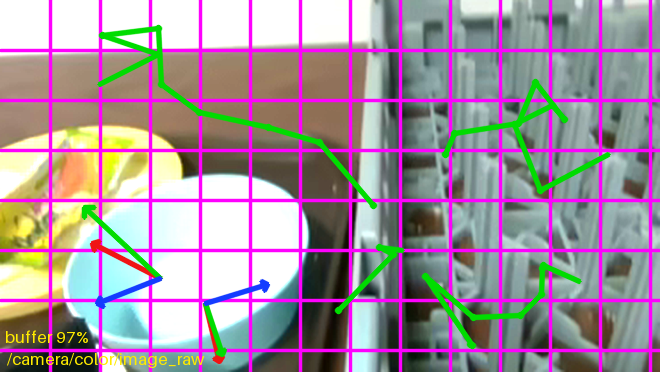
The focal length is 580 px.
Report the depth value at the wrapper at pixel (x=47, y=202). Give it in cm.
roughly 37 centimeters
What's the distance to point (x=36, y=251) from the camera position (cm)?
roughly 34 centimeters
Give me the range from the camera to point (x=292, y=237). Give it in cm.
roughly 31 centimeters
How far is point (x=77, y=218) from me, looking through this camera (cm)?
roughly 36 centimeters
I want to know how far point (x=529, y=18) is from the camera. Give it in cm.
roughly 44 centimeters
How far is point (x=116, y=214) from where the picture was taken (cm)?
roughly 32 centimeters
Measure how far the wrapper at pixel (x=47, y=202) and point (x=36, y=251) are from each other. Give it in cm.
roughly 4 centimeters
